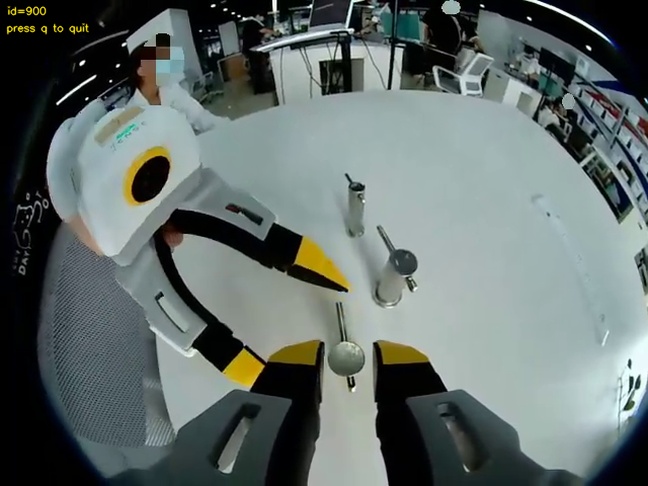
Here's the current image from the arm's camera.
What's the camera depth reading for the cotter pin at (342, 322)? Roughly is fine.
170 millimetres
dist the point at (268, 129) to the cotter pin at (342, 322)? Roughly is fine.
368 millimetres
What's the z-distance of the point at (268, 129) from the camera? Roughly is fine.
352 millimetres
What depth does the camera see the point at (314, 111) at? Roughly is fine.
381 millimetres
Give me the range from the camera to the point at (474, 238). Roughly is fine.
209 millimetres
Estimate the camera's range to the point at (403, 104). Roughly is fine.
397 millimetres
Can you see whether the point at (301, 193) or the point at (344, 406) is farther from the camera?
the point at (301, 193)
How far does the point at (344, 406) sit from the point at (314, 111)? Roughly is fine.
479 millimetres
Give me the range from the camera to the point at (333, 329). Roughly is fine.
170 millimetres
